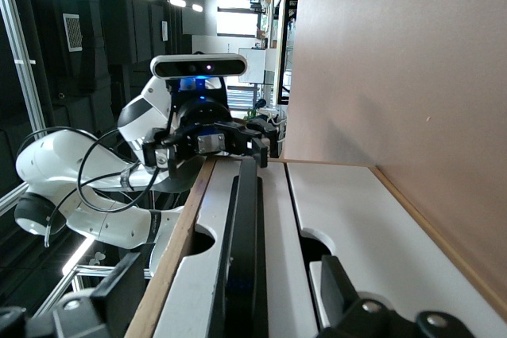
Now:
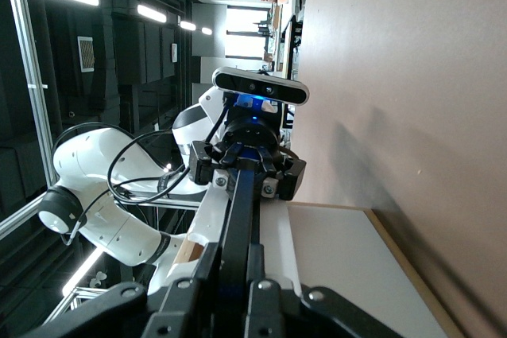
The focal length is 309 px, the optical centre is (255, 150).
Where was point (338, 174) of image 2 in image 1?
[339, 138]
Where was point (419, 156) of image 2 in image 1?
[428, 103]
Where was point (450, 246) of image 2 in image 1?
[461, 187]
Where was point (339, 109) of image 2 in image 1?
[340, 72]
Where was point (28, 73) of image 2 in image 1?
[14, 48]
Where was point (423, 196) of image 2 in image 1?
[432, 143]
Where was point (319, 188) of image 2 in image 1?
[319, 155]
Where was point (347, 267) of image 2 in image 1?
[357, 214]
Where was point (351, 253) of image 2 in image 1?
[359, 202]
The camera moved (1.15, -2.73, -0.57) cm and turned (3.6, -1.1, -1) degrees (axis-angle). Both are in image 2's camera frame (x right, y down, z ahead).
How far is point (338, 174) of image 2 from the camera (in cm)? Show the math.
Match in image 1: (339, 138)
Lens distortion: small
Corrected for the turn = (339, 138) rotated by (-3.6, 1.1, 1) degrees = (345, 159)
Shift in y = 159 − 174 = -15 px
Pixels from centre = 159 − 150 = 9 px
Depth = (focal length × move down − pixels from centre × move ahead) ÷ shift = (309 × (-2.73) − 9 × (-0.57)) ÷ (-15) = (-843.57 − (-5.13)) ÷ (-15) = -838.44 ÷ (-15) = 55.9 cm
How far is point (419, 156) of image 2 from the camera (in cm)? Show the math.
Match in image 1: (428, 103)
Lens distortion: small
Corrected for the turn = (428, 103) rotated by (-3.6, 1.1, 1) degrees = (435, 125)
Shift in y = 125 − 156 = -31 px
Pixels from centre = 125 − 150 = -25 px
Depth = (focal length × move down − pixels from centre × move ahead) ÷ shift = (309 × (-2.73) − (-25) × (-0.57)) ÷ (-31) = (-843.57 − 14.25) ÷ (-31) = -857.82 ÷ (-31) = 27.7 cm
